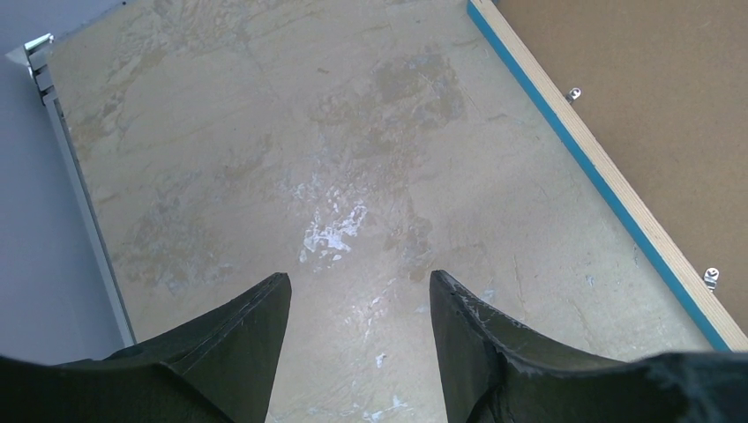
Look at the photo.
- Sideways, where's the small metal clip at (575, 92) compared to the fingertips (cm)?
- Right: 18.0 centimetres
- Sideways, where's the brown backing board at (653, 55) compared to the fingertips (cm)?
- Right: 24.8 centimetres
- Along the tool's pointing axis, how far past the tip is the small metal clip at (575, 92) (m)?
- 0.221 metres
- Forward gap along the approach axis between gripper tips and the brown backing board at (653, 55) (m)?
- 0.243 metres
